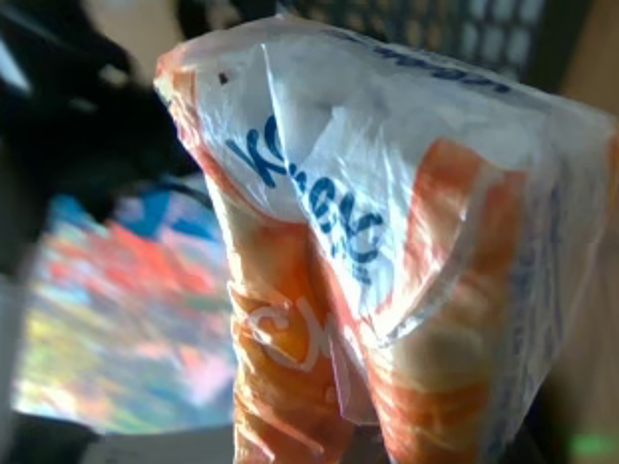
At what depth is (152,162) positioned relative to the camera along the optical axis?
395 mm

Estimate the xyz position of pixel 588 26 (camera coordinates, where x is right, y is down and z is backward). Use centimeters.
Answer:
(22.0, -16.3, -47.8)

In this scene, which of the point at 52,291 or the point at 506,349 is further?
the point at 52,291

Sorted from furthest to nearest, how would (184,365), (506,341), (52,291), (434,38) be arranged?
(184,365) > (52,291) > (434,38) > (506,341)

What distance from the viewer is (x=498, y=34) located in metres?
0.495

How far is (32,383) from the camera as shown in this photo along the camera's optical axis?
4.589ft

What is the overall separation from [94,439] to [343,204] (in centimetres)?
55.1

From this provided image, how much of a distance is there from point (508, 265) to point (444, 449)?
0.91 inches

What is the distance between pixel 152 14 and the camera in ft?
2.828

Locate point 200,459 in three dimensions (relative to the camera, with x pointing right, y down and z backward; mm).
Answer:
(-82, 176, -527)

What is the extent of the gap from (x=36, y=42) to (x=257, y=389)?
33.2cm

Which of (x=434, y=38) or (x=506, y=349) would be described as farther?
(x=434, y=38)

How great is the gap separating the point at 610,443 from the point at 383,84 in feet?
1.377

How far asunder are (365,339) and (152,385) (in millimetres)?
1401

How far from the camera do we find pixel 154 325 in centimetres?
129.8

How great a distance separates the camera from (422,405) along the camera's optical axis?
6.7cm

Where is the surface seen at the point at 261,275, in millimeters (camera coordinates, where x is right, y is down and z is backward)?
(-6, 6, -89)

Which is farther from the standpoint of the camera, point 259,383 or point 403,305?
point 259,383

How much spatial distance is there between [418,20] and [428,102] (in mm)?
451

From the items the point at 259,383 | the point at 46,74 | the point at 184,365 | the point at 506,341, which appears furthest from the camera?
the point at 184,365

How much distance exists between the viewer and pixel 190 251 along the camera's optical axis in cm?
118.9

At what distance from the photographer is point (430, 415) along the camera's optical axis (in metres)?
0.068

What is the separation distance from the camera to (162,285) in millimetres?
1238
